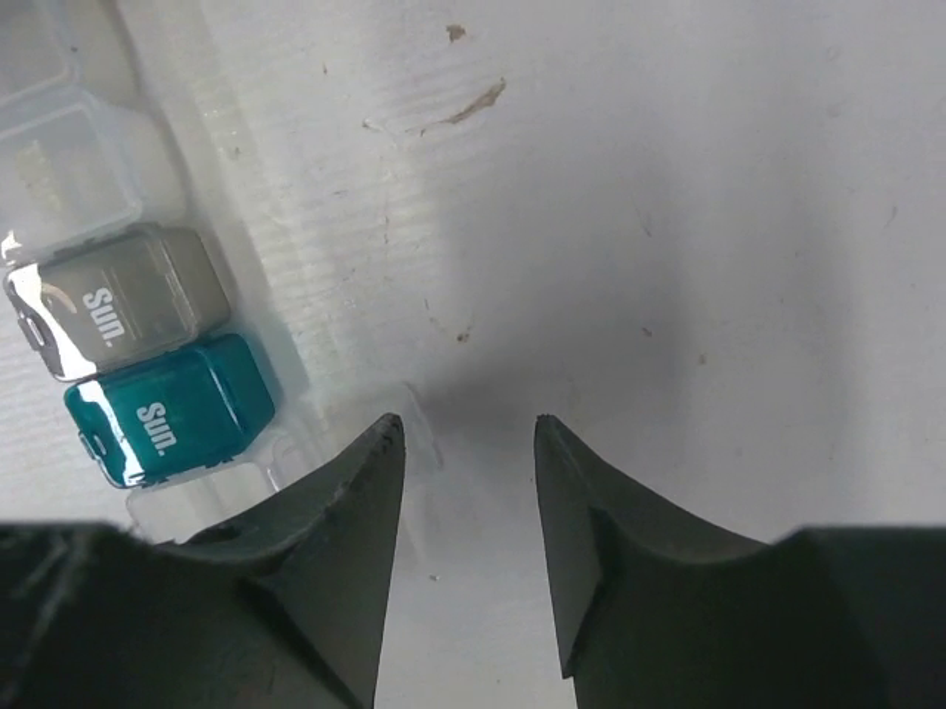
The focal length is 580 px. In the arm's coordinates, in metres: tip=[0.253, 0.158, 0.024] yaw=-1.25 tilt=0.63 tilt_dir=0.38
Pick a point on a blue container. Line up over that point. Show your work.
Blue container: at (179, 412)
Spot straight below the gripper: (471, 417)
Error right in the image ≈ -0.067 m
Error up in the image ≈ 0.008 m
Image right, in the arm's axes = (cos(yaw), sin(yaw)) = (cos(-1.25), sin(-1.25)) = (0.315, -0.949)
Image up, in the arm's axes = (-sin(yaw), cos(yaw)) = (0.949, 0.315)
Move = error right * image right + error up * image up = -0.067 * (0.315, -0.949) + 0.008 * (0.949, 0.315) = (-0.014, 0.066) m
Target = tip + move = (0.253, 0.158) + (-0.014, 0.066) = (0.239, 0.224) m
Distance to move = sqrt((-0.014)^2 + 0.066^2) = 0.067 m
Already lined up (within 0.02 m)? 0.067 >= 0.02, so no
